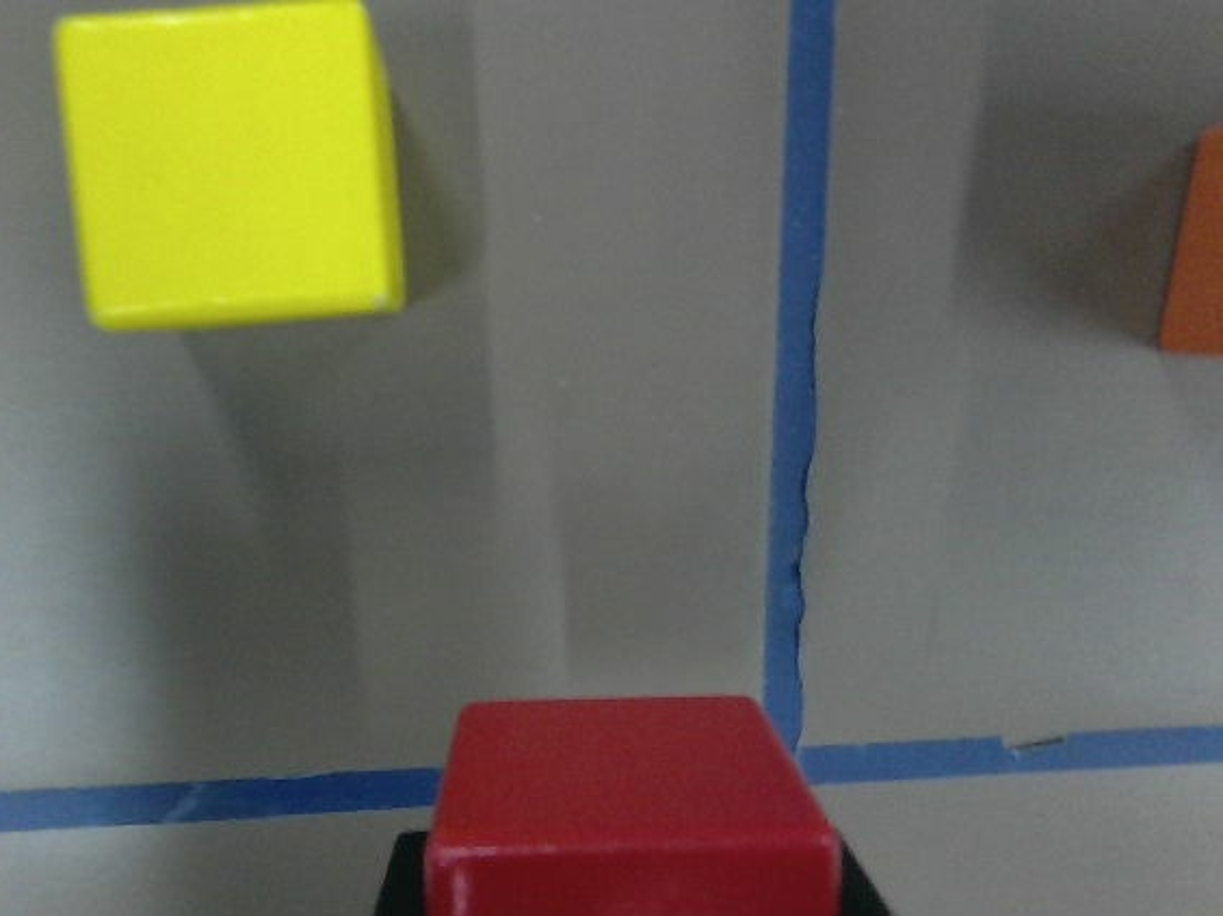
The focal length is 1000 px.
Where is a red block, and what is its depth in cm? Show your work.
Location: (633, 882)
Edge pixels: (427, 868), (838, 868)
Size in the image = 838 − 427 = 411 px
Actual size ≈ 5.0 cm
Distance from the camera = focal length × actual size / size in the image = 1000 × 5.0 / 411 = 12.2 cm
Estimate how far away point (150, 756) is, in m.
0.23
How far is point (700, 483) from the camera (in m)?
0.23
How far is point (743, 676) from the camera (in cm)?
23.4
